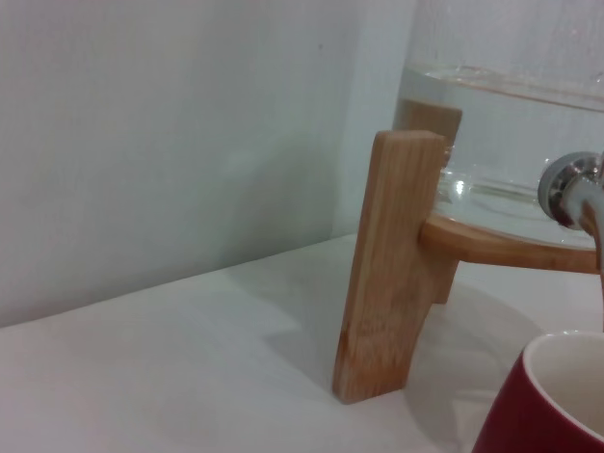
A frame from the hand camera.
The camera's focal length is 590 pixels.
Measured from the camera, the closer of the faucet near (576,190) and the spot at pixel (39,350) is the faucet near (576,190).
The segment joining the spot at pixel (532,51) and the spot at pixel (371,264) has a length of 0.13 metres.
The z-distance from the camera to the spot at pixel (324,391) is 0.31 metres.
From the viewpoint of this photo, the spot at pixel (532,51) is 0.28 metres away.
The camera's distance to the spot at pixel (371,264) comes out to 0.27 metres.
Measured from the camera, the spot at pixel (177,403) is 0.29 metres away.
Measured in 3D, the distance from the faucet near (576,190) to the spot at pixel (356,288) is 0.10 metres.
